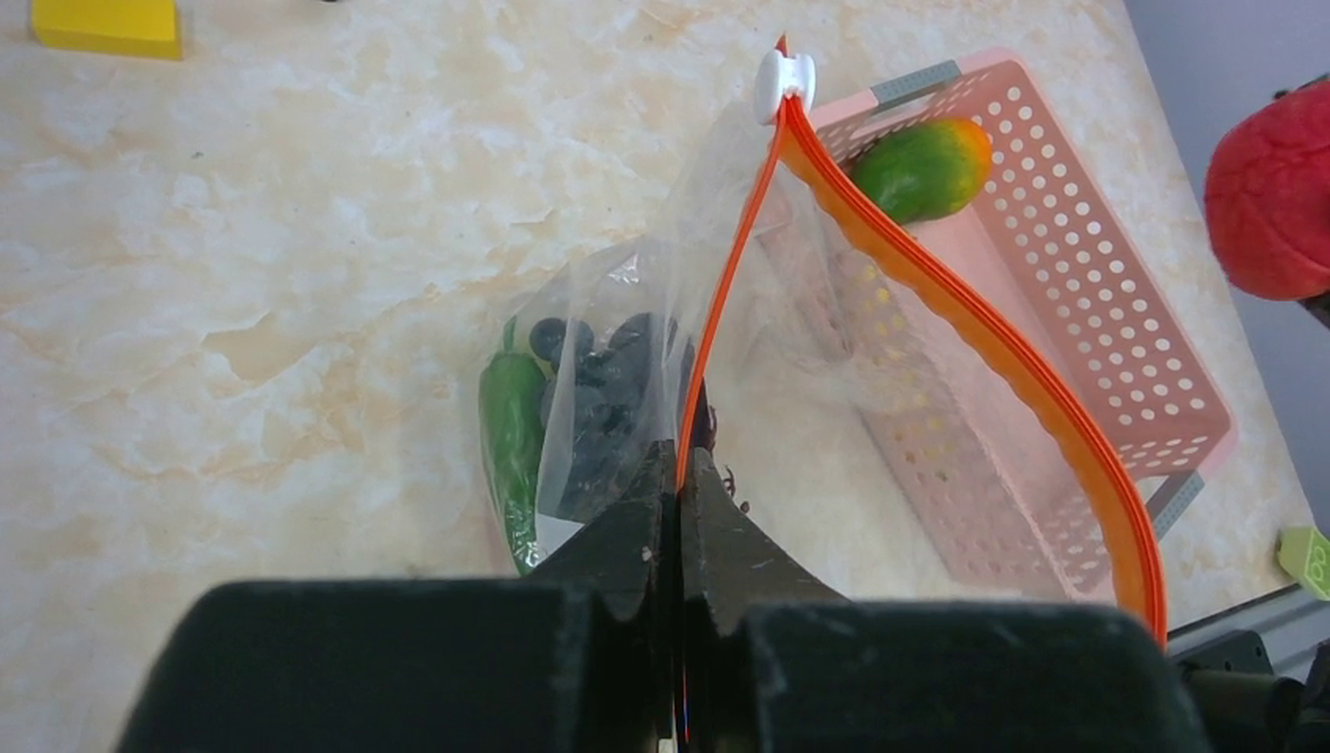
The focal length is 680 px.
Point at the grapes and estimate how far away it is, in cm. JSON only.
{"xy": [588, 400], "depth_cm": 27.1}
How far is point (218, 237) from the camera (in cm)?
30.4
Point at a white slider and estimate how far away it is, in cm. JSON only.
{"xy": [786, 74], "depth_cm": 14.5}
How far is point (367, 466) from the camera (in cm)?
30.5
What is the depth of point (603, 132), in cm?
40.0
